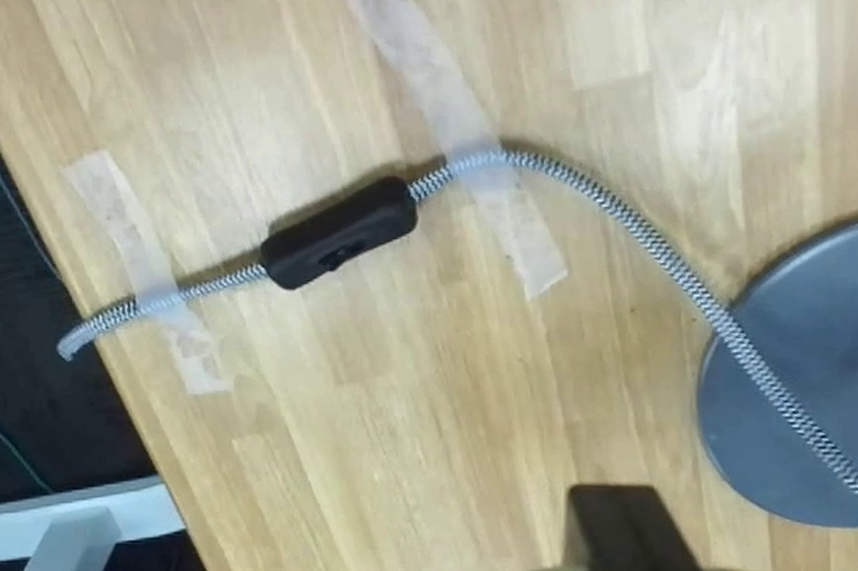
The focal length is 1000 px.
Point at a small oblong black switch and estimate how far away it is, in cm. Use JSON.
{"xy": [366, 220], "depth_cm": 35.0}
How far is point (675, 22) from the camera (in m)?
0.329
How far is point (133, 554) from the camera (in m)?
1.441
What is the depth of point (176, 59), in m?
0.342
